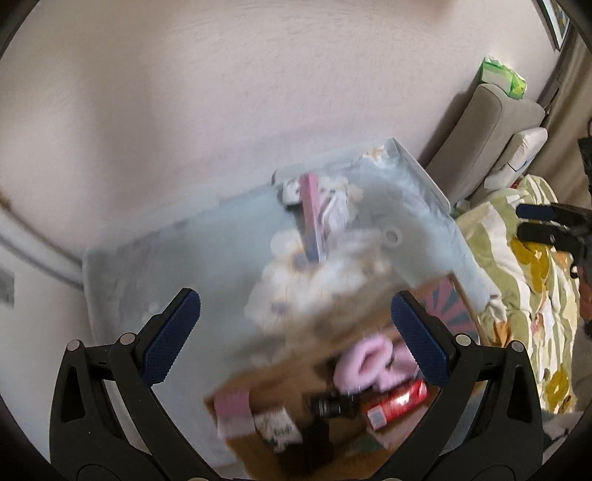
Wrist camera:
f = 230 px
Estimate the distance from the camera to the patterned pouch near (278,426). I need it in cm. About 19.6 cm
Estimate the distance from the camera to point (159,241). I need it in cm. About 32.2 cm
Estimate the distance from the camera to point (228,371). I need it in cm. About 24.3 cm
Estimate the distance from the camera to point (196,398). I need it in cm. About 22.0 cm
Estimate the distance from the camera to point (182,284). I need it in cm. About 29.4 cm
Estimate the distance from the camera to point (356,172). I need it in cm. About 35.5 cm
